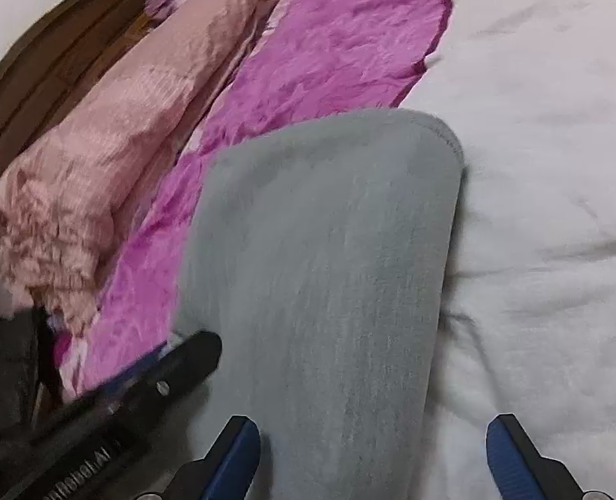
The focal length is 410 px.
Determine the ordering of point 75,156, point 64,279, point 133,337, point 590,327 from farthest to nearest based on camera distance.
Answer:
point 64,279
point 75,156
point 133,337
point 590,327

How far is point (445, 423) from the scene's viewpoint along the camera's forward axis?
10.3 cm

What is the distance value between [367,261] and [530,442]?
0.220ft

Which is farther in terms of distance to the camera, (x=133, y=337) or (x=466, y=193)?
(x=133, y=337)

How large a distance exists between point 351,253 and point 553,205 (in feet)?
0.22

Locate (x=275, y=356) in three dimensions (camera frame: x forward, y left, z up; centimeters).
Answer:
(12.8, 1.1, -3.4)

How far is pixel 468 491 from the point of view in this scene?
0.282 ft

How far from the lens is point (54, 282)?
60.9cm

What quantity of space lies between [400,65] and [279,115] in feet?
0.37

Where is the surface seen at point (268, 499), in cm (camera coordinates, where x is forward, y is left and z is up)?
(10.2, 1.4, -7.1)

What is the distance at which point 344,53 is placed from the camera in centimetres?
35.2

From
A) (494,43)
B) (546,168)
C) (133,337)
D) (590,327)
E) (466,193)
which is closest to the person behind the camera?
(590,327)

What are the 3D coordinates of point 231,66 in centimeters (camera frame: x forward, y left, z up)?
(70.7, 15.3, 34.9)

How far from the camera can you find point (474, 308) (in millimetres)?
115

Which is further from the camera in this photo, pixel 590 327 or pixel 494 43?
pixel 494 43

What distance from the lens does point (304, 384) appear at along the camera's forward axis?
11.3cm

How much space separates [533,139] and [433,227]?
0.06m

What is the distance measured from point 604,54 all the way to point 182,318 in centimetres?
23.4

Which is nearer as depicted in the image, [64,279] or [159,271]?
[159,271]

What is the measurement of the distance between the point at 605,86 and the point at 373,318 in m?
0.13

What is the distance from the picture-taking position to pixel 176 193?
455 mm

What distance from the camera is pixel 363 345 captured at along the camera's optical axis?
107mm

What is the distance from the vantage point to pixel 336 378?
106mm
